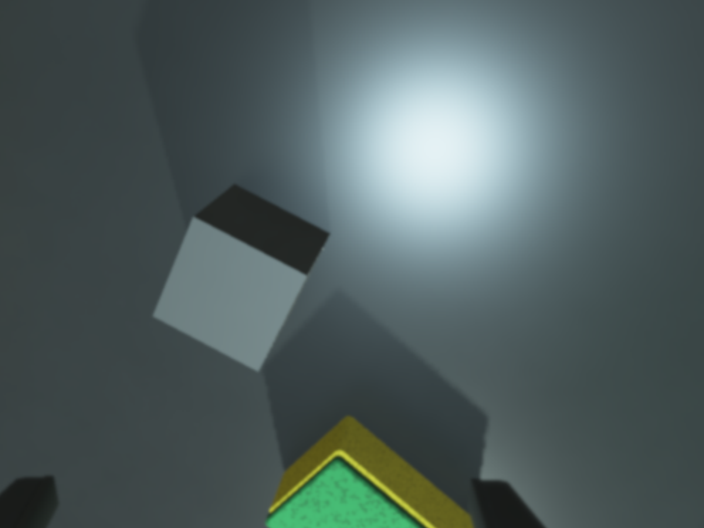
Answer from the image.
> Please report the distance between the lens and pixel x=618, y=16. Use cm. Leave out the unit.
24.8
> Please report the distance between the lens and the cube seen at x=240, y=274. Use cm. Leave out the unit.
25.7
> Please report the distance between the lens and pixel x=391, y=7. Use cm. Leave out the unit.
25.8
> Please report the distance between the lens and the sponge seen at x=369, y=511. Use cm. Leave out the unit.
30.8
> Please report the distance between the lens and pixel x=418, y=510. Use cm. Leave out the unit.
31.6
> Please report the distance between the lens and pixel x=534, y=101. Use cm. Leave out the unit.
26.4
